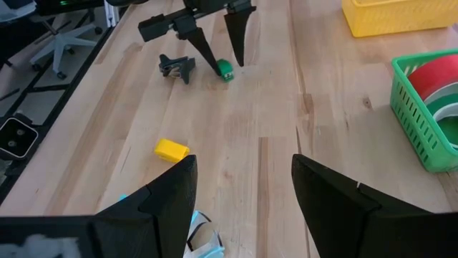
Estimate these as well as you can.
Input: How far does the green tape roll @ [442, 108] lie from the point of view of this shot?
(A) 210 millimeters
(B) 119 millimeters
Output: (A) 210 millimeters
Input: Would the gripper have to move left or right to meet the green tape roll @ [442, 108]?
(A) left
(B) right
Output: (B) right
